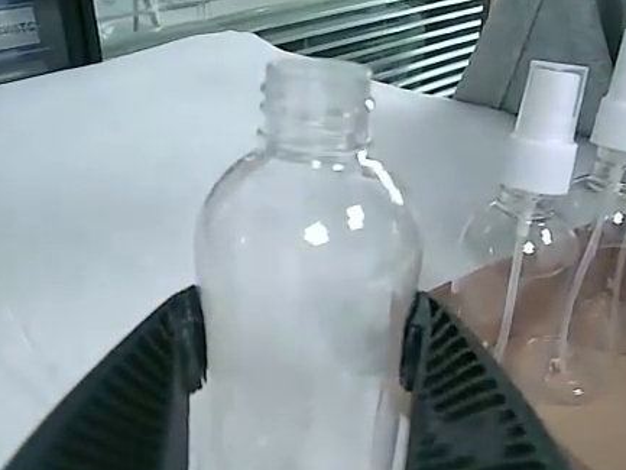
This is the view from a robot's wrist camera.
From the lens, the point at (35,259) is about 0.382 metres away.
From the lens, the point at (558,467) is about 0.085 metres away.
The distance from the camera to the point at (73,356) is 0.315 metres.
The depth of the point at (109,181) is 0.470 metres.
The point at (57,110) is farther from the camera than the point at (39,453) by 0.486 metres.
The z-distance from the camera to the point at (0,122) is 0.541 metres.
